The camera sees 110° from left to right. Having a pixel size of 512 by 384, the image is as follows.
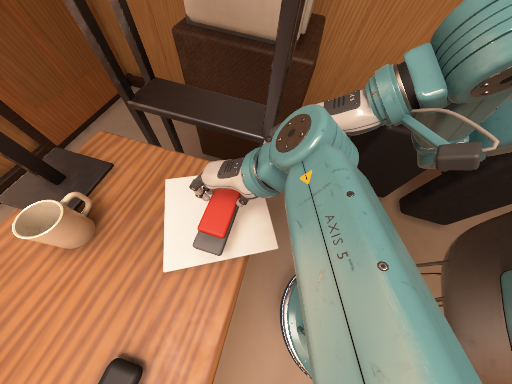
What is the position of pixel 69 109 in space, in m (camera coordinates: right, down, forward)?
(-1.392, -0.616, 1.347)

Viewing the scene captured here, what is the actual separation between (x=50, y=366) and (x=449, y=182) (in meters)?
1.685

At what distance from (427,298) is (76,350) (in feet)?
1.690

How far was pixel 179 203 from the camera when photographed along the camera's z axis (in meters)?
0.461

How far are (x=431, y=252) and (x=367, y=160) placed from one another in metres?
0.804

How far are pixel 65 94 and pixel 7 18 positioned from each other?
0.407m

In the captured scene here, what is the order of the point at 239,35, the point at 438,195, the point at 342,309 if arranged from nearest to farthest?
the point at 342,309, the point at 239,35, the point at 438,195

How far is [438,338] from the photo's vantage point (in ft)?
0.215

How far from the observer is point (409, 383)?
62 millimetres

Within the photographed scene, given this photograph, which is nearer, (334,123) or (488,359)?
(334,123)

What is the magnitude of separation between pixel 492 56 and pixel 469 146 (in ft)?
0.210

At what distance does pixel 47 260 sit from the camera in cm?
38.1

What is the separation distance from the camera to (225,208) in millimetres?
362

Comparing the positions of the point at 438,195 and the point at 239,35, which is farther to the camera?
the point at 438,195

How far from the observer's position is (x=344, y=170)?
0.385ft

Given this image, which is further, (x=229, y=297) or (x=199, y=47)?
(x=199, y=47)

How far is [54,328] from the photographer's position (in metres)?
0.330

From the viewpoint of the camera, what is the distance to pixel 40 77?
114.6 centimetres

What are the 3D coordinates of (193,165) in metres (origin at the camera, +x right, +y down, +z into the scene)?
(-0.184, -0.078, 0.532)

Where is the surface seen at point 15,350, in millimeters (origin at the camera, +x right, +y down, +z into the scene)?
(-416, 274, 312)

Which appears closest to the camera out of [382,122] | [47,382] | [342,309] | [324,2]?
[342,309]

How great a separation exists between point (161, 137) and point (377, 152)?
1.612m

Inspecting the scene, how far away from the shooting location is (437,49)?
0.168 meters
